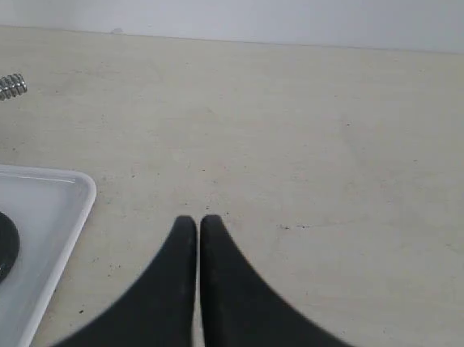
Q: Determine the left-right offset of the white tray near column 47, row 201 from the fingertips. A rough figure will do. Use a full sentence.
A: To be in line with the white tray near column 47, row 201, the fingertips should slide 14 centimetres to the left.
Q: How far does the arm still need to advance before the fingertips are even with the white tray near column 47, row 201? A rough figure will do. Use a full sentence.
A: The forward distance from the fingertips along the gripper's axis to the white tray near column 47, row 201 is 22 centimetres.
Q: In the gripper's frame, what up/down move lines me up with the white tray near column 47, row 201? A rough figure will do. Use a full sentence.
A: The TCP, moving up or down in gripper coordinates to center on the white tray near column 47, row 201, needs to go 11 centimetres down.
